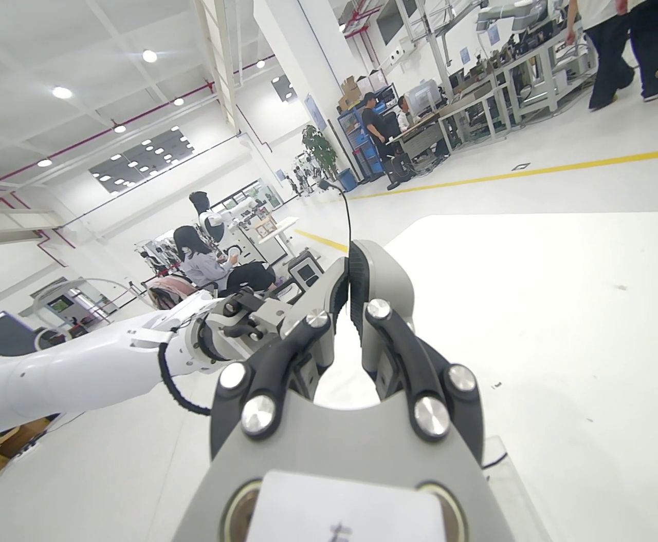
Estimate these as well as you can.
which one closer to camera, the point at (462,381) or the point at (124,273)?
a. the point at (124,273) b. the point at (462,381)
b
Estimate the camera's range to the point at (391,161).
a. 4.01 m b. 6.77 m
a
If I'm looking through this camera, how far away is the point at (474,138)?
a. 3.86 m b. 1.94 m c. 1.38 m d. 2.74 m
a
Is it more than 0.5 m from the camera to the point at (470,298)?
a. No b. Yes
a
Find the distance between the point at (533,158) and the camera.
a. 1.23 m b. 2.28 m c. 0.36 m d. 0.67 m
b
